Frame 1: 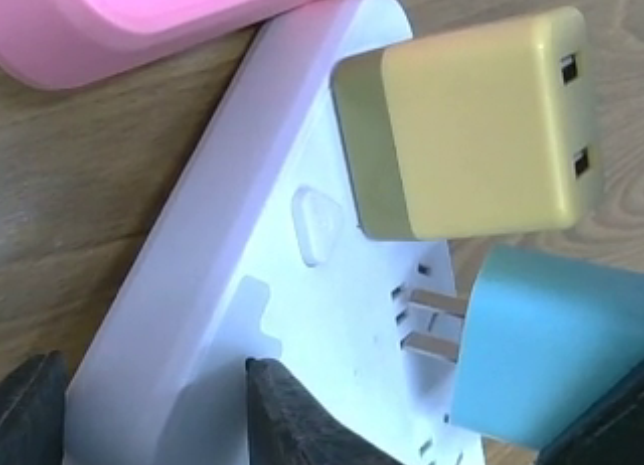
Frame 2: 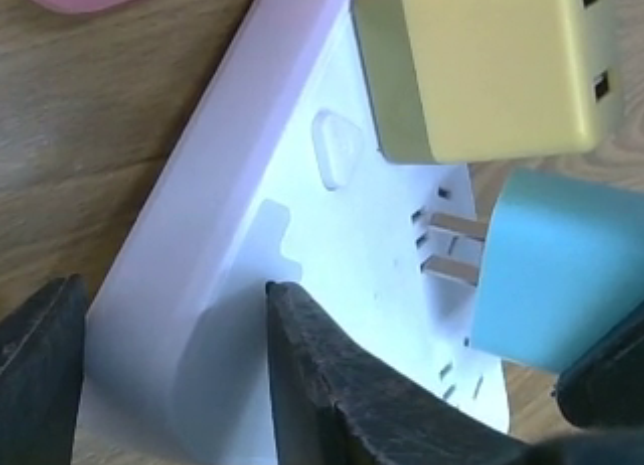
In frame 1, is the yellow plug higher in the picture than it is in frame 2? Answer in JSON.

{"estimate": "no"}

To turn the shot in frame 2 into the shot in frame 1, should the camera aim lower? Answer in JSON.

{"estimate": "no"}

